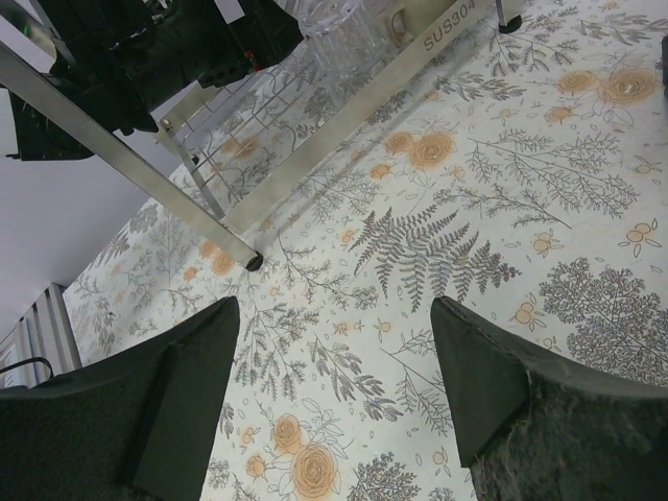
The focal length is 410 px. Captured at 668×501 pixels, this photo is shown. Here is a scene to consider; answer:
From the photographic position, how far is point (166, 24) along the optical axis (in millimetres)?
364

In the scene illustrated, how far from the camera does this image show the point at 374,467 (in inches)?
11.77

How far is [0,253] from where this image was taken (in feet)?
1.976

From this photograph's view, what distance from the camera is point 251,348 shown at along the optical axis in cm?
40.5

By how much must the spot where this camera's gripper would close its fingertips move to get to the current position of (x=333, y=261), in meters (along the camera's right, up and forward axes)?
(-0.004, 0.012, 0.257)

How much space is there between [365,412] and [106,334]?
386mm

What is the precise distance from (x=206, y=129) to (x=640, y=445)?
635 mm

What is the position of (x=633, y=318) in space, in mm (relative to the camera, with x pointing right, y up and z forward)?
(194, -42, 265)

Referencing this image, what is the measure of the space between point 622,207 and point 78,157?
42.8 cm

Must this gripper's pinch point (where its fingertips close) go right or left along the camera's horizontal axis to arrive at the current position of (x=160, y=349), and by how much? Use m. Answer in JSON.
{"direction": "left", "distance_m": 0.040}

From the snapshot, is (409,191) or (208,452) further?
(409,191)

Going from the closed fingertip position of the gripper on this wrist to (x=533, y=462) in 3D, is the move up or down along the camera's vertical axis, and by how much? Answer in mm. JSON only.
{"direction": "down", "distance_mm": 20}

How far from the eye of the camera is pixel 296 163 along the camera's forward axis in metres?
0.397

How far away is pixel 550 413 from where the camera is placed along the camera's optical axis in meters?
0.068

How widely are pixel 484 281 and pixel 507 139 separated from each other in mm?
144

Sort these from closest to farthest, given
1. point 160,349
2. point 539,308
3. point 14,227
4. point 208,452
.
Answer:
1. point 160,349
2. point 208,452
3. point 539,308
4. point 14,227

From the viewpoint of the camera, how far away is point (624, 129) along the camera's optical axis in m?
0.328

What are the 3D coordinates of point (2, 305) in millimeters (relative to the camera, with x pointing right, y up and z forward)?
(-530, -79, 638)

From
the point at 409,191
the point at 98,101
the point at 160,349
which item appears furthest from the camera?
the point at 409,191

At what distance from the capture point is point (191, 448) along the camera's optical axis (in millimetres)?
103

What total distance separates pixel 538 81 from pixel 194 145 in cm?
48.3

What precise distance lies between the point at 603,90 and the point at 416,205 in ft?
0.618

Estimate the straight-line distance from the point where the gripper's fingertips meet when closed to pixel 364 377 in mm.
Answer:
204

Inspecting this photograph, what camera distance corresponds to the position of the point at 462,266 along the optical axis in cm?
33.9

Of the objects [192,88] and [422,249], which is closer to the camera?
[422,249]

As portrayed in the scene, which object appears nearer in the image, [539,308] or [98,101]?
[539,308]

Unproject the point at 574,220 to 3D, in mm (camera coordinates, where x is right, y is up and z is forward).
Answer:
(183, 27, 313)
